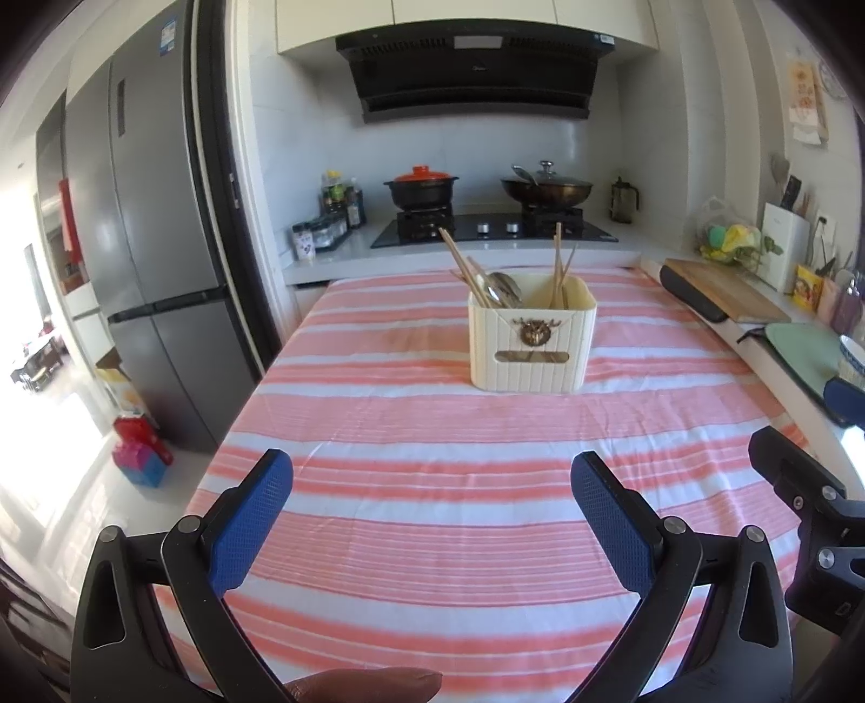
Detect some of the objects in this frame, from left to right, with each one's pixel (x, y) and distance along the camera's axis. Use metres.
black gas stove: [416, 227]; 1.017 m
black pot: [430, 193]; 0.974 m
metal spoon: [498, 297]; 0.470 m
metal spoon: [505, 283]; 0.470 m

